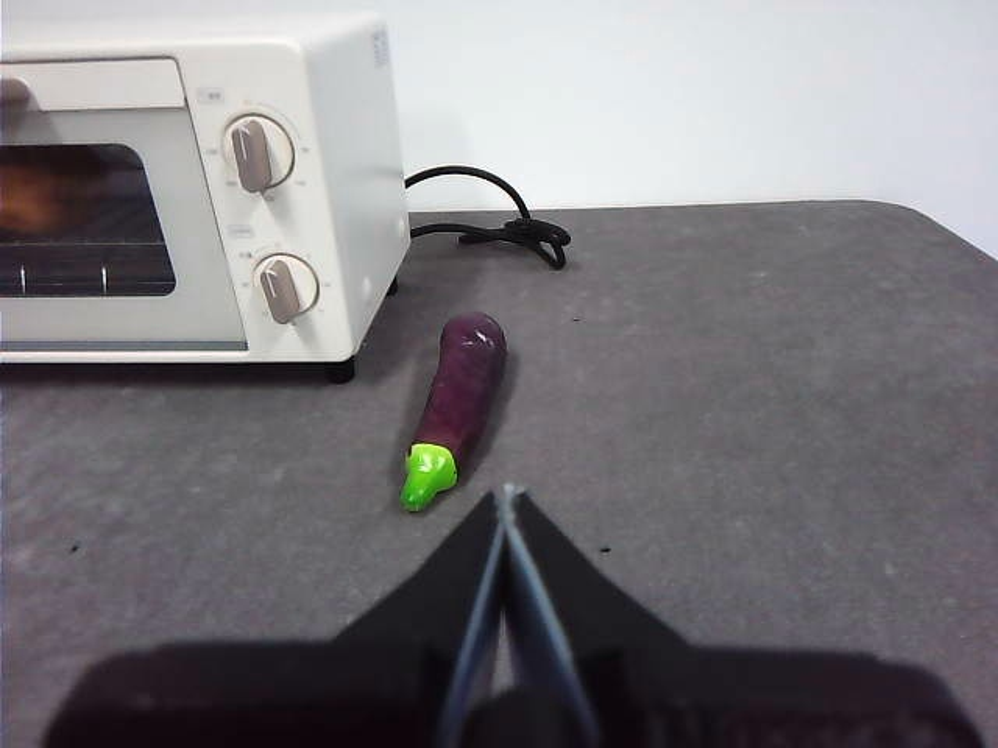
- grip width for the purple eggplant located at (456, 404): 1.4 inches.
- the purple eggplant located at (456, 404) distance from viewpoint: 15.0 inches.
